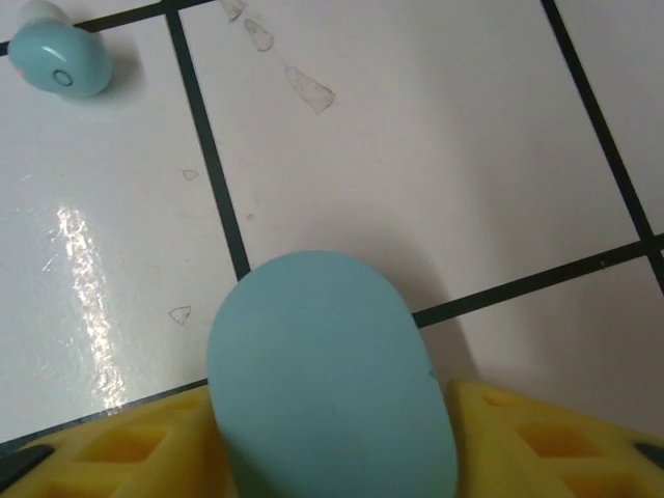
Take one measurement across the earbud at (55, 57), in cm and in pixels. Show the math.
Physical span: about 1.8 cm
Opposite edges: (34, 86), (78, 28)
Span in pixels = sqrt((78 - 34)^2 + (86 - 28)^2) = 73 px
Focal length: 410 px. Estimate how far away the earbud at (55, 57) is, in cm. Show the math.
Depth = focal length * physical span / span in pixels = 410 * 1.8 / 73 = 10.1 cm
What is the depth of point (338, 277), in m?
0.078
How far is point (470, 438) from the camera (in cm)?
8.6
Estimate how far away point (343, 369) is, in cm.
7.3
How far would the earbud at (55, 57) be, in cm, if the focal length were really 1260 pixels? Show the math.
Depth = focal length * physical span / span in pixels = 1260 * 1.8 / 73 = 31.1 cm
